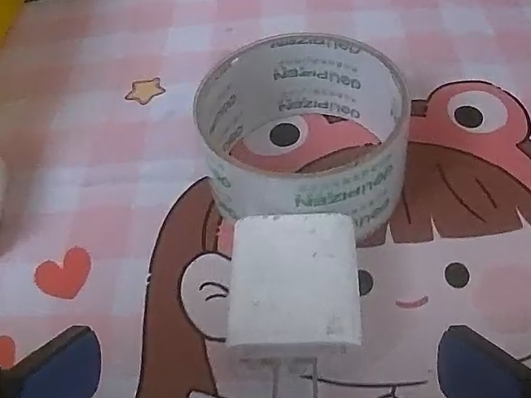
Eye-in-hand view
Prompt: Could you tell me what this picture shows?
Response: A white block that looks like a charger plug is in front of a roll of clear tape on a pink checked surface with a cartoon face, with dark blue gripper tips at the lower corners.

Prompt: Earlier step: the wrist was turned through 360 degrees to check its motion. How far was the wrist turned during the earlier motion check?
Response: 360 degrees

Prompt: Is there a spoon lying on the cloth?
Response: No, there's no spoon.

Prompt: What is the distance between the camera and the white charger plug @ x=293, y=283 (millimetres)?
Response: 198 mm

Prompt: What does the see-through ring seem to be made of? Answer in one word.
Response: Plastic

